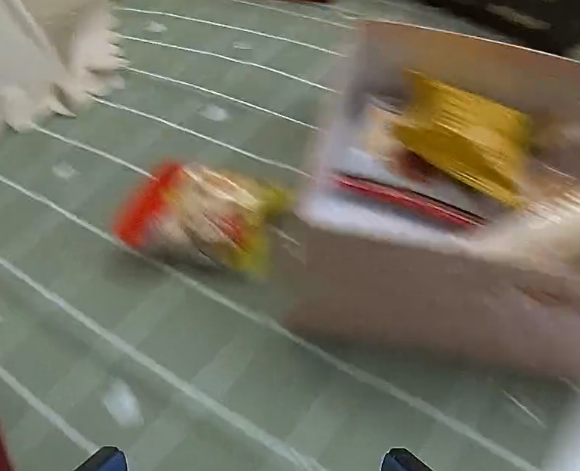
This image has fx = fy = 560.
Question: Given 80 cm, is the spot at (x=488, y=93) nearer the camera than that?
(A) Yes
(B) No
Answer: A

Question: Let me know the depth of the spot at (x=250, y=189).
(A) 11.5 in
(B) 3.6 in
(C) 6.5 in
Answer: A

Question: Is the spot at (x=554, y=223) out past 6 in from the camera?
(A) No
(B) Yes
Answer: B

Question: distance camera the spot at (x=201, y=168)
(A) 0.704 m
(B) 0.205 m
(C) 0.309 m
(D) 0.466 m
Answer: C

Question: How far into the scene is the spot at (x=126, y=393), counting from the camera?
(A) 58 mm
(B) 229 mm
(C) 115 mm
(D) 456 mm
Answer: B

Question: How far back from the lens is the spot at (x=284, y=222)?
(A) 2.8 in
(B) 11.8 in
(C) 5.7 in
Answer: B

